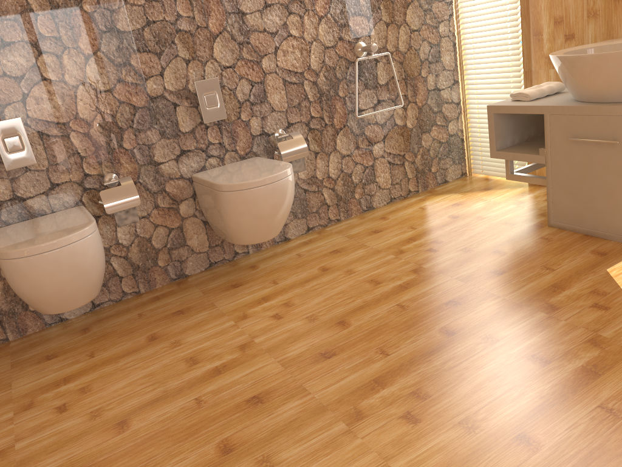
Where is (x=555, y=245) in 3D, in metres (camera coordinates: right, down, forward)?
(1.07, 0.05, 2.35)

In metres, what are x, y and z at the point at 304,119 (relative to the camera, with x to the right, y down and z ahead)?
(-0.03, -0.61, 2.89)

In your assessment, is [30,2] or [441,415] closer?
[441,415]

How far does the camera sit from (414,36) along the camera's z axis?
10.3 ft

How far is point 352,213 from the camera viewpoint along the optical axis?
317 cm

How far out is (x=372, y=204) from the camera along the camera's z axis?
3232mm

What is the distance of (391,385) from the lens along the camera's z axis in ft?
5.36

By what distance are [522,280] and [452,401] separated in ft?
2.59

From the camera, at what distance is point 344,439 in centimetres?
145

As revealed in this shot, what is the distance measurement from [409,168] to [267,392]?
6.52 ft

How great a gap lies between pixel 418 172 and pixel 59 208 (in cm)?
205

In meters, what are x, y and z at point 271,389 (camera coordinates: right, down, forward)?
(-0.13, 0.50, 1.72)

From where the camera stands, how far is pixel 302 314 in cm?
217

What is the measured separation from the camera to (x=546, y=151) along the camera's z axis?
2441mm

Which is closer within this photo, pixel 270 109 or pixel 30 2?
pixel 30 2

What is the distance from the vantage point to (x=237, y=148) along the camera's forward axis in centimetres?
274

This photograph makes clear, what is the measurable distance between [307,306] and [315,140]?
109cm

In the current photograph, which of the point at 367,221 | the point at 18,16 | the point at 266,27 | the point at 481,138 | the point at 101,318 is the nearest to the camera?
the point at 18,16

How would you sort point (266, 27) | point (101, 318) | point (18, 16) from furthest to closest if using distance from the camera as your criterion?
point (266, 27) > point (101, 318) > point (18, 16)

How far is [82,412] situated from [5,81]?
4.47 feet

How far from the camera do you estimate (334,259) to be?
2.65 metres

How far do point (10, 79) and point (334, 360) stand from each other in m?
1.72

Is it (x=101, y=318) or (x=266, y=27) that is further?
(x=266, y=27)
